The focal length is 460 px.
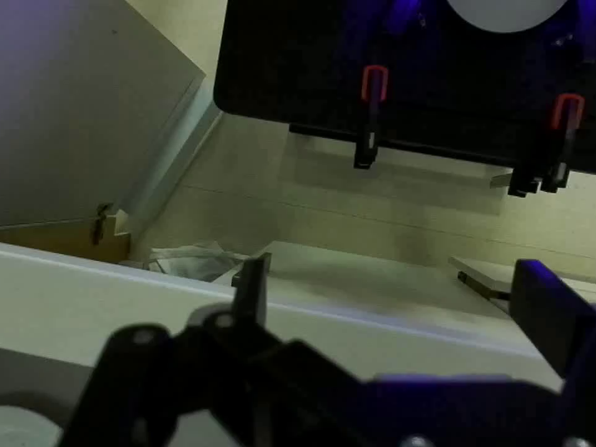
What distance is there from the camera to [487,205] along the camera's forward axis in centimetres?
128.3

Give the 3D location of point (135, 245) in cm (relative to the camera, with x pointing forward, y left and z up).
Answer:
(139.6, 49.6, -6.8)

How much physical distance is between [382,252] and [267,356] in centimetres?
125.5

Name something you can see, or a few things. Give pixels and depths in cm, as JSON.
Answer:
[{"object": "counter", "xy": [55, 304], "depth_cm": 46.5}, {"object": "plate", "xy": [2, 428], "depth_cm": 61.8}, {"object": "black platform", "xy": [447, 118], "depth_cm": 53.1}]

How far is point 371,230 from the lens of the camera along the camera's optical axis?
4.335ft

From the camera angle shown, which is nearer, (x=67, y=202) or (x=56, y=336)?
(x=56, y=336)

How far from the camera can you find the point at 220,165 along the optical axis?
1.368 m

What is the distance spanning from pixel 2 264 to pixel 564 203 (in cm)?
131.3

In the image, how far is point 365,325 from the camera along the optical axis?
0.411 m

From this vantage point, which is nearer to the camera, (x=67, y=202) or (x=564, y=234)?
(x=67, y=202)

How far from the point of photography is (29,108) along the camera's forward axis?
0.717 metres

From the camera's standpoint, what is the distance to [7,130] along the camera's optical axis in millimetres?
708

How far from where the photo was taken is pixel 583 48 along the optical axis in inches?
20.00

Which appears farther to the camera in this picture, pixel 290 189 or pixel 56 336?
pixel 290 189

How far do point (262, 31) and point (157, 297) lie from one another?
32.9 cm

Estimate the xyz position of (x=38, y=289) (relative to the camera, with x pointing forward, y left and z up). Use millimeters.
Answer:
(466, 265, -67)

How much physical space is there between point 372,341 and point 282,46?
13.82 inches

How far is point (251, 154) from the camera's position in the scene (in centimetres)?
135.3
